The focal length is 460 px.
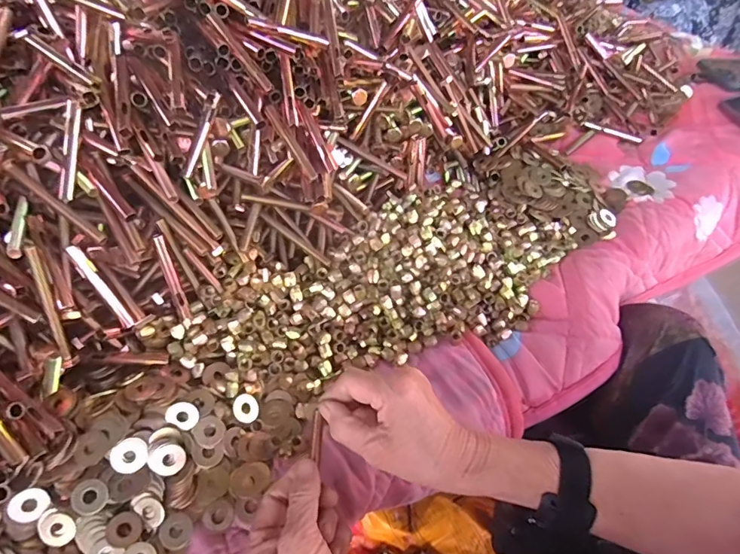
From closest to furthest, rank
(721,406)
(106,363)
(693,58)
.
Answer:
(106,363), (721,406), (693,58)

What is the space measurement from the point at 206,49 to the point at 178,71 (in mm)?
35

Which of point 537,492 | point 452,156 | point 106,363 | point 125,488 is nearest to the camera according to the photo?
point 537,492

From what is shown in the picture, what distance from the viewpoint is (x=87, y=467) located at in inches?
13.92

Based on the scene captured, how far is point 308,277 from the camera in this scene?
0.486 meters

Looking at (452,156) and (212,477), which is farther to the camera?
(452,156)

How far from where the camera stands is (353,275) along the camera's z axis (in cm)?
48.6

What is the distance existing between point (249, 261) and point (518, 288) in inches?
11.20

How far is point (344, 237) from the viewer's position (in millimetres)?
507

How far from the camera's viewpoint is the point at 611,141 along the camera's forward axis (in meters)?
0.686

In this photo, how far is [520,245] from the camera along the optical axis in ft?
1.752

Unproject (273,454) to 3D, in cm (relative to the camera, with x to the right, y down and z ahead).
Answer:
(-8.5, 15.6, 40.7)

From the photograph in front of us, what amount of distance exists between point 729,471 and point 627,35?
75.4 cm

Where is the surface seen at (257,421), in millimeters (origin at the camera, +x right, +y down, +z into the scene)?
(-101, 129, 414)

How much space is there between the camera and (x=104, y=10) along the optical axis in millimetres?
427

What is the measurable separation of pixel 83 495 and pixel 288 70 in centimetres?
40.9

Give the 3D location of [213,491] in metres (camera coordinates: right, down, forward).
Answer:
(-0.129, 0.177, 0.382)

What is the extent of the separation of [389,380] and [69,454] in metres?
0.249

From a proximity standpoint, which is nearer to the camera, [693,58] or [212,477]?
[212,477]

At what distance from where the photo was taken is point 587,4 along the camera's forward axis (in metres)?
0.849

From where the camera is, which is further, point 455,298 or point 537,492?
point 455,298

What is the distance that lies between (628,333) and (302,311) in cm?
35.0

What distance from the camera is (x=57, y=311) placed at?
37.4 cm
